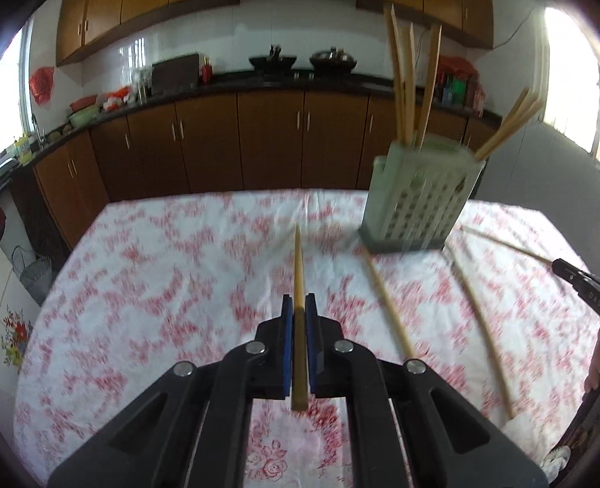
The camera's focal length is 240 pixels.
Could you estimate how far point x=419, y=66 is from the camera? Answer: approx. 136.8 cm
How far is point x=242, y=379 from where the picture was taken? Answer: approx. 6.1 cm
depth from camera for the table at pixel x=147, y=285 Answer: approx. 23.0 cm
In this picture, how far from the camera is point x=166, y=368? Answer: approx. 16.4 cm
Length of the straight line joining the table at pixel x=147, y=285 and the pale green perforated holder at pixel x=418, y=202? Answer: approx. 32.5 cm
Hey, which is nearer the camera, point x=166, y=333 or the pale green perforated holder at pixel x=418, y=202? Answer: point x=166, y=333
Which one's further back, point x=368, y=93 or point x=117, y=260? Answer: point x=368, y=93
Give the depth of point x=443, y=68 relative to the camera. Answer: approx. 124.2 cm
